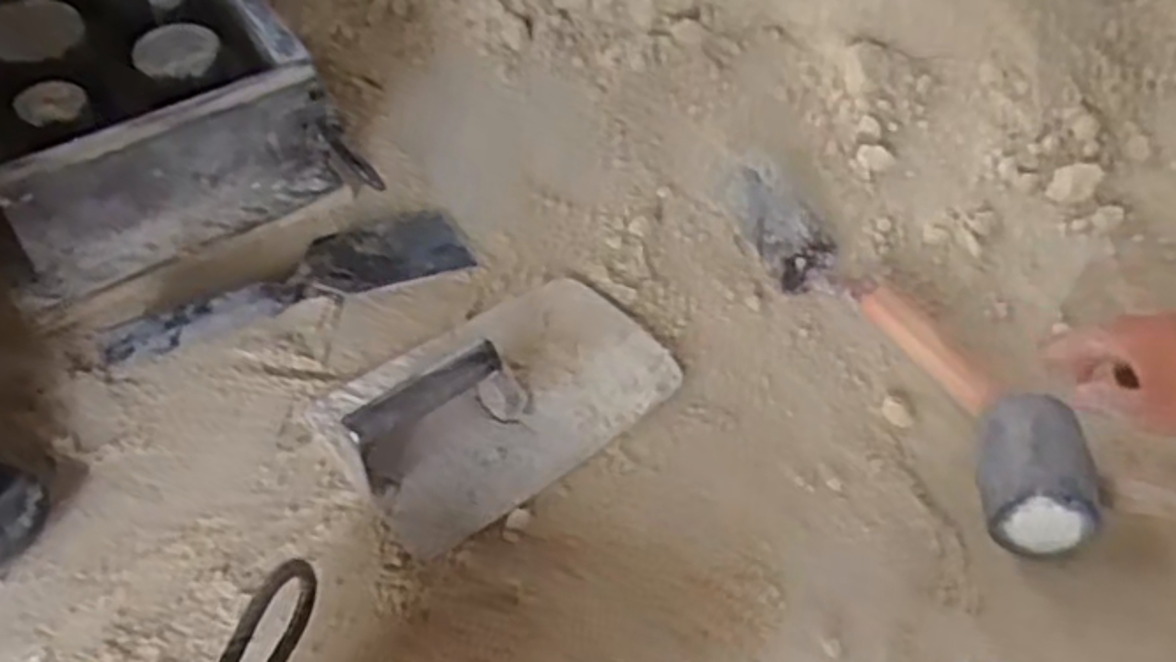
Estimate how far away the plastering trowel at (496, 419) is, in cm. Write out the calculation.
Opposite edges: (361, 490), (632, 319)
Actual span ≈ 21.0 cm
Apparent span = √((632 - 361)² + (490 - 319)²) = 320 px
Focal length ≈ 1010 px
Distance = focal length · actual span / apparent span = 1010 · 21.0 / 320 = 66.3 cm
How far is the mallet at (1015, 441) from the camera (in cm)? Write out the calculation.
Opposite edges: (881, 284), (1037, 557)
Actual span ≈ 21.8 cm
Apparent span = √((1037 - 881)² + (557 - 284)²) = 314 px
Distance = focal length · actual span / apparent span = 1010 · 21.8 / 314 = 70.1 cm
